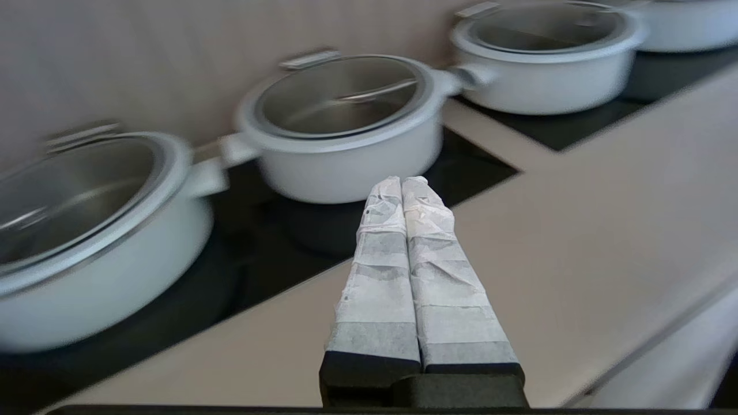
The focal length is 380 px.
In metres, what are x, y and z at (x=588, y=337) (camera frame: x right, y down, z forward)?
(0.229, 0.130, 0.389)

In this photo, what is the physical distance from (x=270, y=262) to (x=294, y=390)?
0.19 m

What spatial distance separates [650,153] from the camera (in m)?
0.60

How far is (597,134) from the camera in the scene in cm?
64.5

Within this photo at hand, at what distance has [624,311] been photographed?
1.331ft

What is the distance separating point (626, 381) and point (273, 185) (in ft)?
1.79

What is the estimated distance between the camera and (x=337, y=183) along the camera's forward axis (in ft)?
1.83

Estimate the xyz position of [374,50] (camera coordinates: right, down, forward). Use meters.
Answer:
(0.012, -0.358, 0.825)

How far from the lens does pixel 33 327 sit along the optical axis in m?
0.42

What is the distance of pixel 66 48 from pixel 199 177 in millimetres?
341

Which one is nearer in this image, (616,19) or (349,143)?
(349,143)

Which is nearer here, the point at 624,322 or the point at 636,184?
the point at 624,322

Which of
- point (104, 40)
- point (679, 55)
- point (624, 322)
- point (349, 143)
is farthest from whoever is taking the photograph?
point (679, 55)

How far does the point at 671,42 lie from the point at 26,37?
3.931ft

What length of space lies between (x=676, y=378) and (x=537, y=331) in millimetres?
124

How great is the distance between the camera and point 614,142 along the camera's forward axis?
2.053 ft

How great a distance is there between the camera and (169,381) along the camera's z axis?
1.322 feet

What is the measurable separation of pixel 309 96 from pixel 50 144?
0.47 meters

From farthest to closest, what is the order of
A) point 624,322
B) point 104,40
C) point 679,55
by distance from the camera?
point 679,55 > point 104,40 > point 624,322

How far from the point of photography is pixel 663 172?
562 mm

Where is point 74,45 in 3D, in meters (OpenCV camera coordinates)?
(-0.485, -0.276, 0.613)

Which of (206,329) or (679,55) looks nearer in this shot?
(206,329)

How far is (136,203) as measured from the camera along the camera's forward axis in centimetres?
45.5
